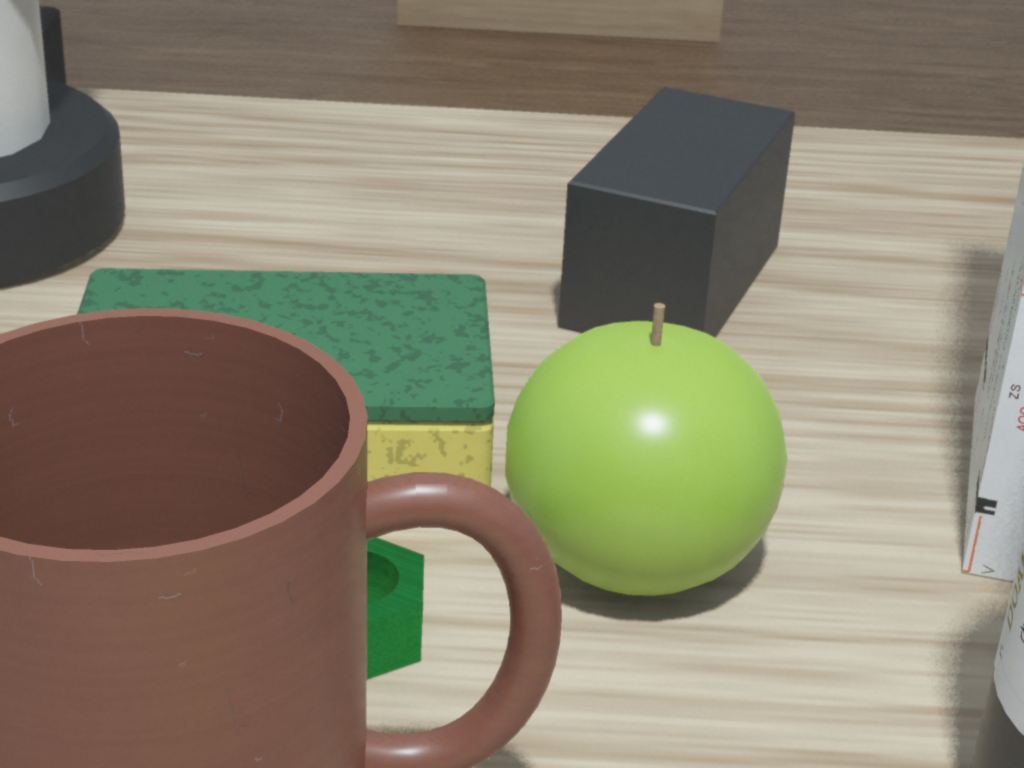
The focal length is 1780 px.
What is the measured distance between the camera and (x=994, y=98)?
2.601 meters

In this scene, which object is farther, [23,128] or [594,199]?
[23,128]

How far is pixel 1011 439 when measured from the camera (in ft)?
1.406

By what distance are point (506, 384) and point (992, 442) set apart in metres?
0.150

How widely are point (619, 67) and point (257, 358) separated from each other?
93.03 inches

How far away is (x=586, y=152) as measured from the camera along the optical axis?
2.203 ft

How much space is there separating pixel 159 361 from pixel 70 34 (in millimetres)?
2449

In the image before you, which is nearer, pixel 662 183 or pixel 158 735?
pixel 158 735

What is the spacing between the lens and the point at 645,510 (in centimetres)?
40.1

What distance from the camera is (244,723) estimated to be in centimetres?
29.4

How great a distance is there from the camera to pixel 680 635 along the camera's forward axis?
16.70 inches

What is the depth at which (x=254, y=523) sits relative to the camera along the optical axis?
0.279 meters

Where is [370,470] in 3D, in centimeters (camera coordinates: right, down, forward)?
(-3.6, 2.2, 45.5)

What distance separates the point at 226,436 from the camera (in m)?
0.347

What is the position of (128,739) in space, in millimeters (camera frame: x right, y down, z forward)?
(-62, 57, 287)

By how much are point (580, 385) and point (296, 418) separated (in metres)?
0.093

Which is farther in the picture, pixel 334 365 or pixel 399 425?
pixel 399 425
